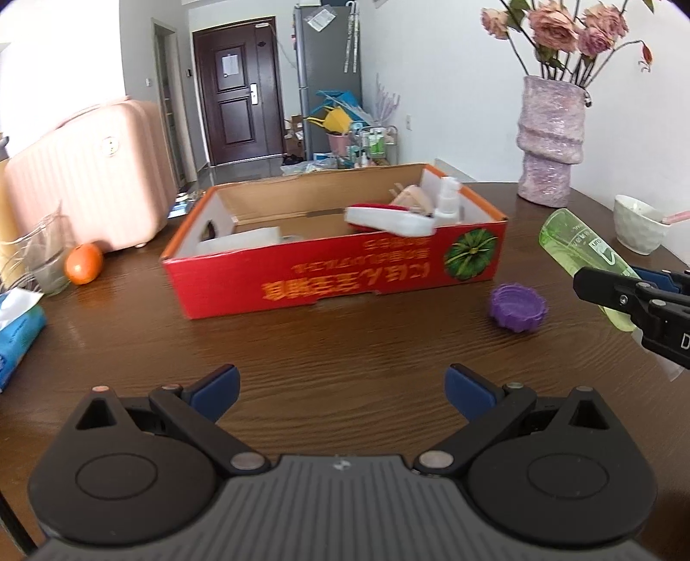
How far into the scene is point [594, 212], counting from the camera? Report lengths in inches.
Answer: 19.3
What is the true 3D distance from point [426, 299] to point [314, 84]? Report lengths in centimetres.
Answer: 286.2
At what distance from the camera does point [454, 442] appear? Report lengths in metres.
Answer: 0.065
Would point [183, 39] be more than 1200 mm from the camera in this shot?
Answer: Yes.
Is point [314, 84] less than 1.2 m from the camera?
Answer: No.
